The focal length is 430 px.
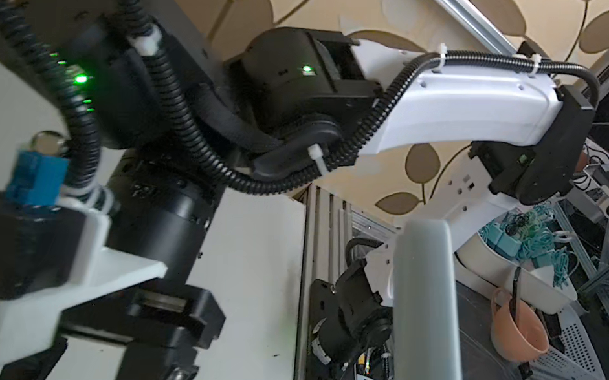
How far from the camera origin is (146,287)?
0.245 metres

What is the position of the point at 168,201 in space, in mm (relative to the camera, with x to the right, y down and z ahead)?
(-71, 6, 274)

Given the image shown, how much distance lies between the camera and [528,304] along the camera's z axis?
2.932ft

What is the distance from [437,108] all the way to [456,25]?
0.399 meters

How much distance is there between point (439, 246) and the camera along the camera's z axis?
0.077 metres

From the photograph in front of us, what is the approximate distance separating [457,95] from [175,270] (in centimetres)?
21.8

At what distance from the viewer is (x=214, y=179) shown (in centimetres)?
28.8

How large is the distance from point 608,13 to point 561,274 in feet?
1.800

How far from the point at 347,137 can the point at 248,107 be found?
0.064 metres

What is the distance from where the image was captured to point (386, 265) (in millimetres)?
502

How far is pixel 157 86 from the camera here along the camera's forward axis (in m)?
0.253

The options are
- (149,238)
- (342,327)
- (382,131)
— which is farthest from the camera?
(342,327)

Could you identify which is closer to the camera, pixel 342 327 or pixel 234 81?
pixel 234 81

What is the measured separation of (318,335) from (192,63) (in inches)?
16.45

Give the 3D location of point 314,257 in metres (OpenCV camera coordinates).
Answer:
(0.023, 0.102, 0.717)

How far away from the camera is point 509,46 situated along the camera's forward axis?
622mm

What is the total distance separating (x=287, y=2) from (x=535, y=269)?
2.385 feet

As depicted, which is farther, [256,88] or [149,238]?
[256,88]

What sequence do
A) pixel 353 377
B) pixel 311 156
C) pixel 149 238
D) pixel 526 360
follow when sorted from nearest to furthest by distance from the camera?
pixel 149 238 → pixel 311 156 → pixel 353 377 → pixel 526 360

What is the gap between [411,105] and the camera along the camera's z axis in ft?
1.006

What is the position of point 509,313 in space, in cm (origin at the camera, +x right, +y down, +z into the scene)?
(39.2, 22.7, 76.6)

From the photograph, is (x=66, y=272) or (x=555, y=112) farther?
(x=555, y=112)

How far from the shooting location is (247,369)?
0.541 m
